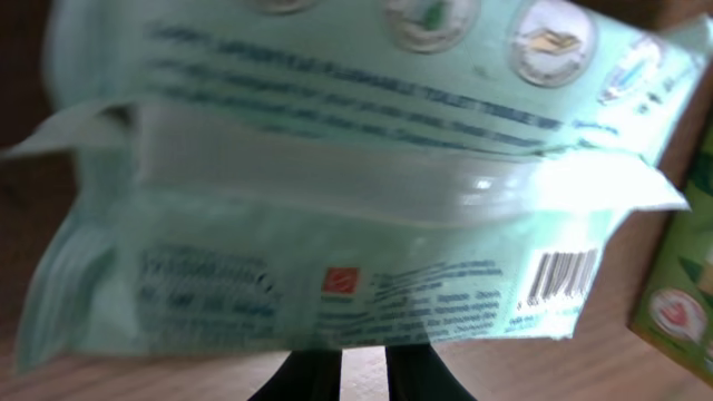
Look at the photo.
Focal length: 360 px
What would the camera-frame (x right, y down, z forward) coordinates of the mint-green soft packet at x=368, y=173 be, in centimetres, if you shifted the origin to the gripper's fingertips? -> (0.3, -3.9, -2.8)
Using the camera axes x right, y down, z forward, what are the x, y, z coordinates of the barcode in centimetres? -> (5.3, 1.7, 9.2)
